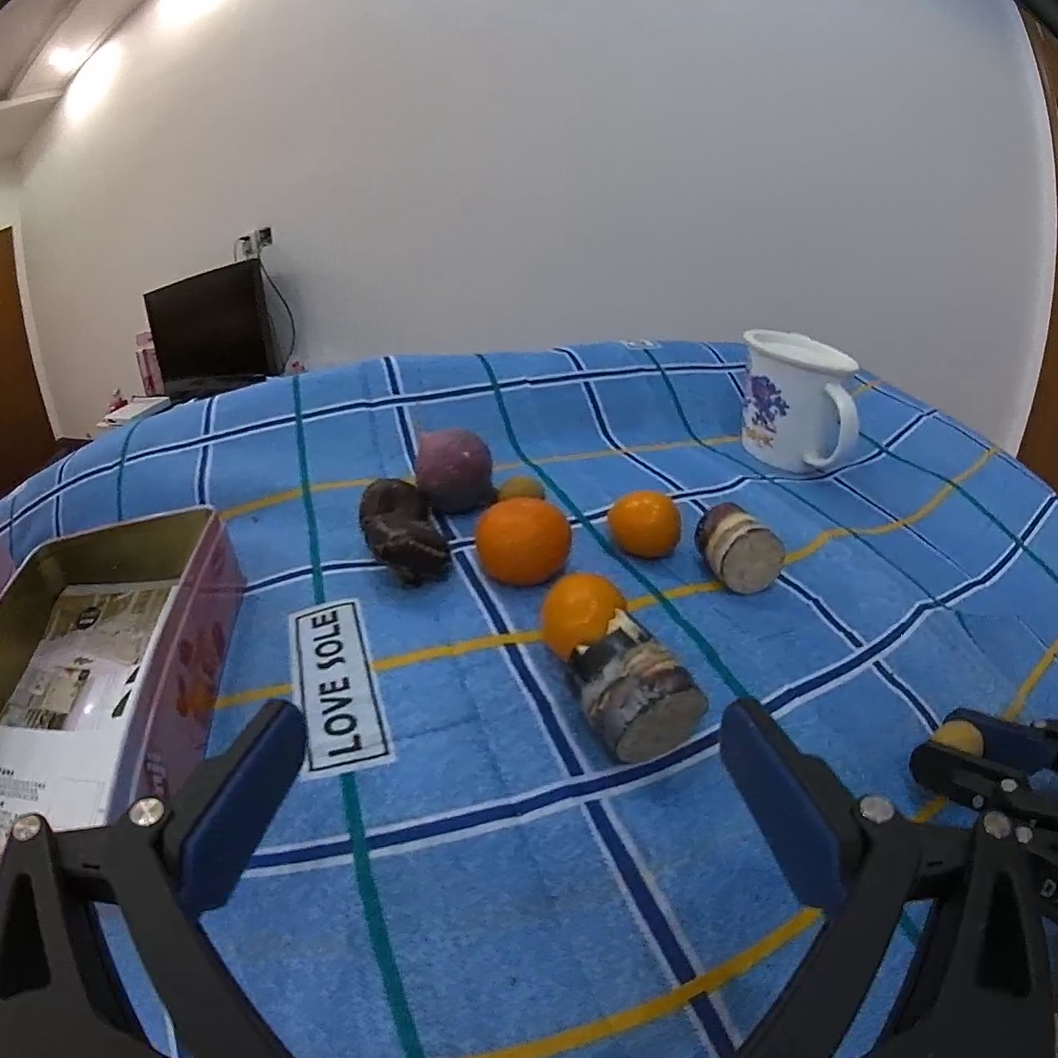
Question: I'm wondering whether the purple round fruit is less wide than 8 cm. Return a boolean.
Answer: true

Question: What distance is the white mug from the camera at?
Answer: 32.5 cm

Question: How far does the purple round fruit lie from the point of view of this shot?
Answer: 27.8 cm

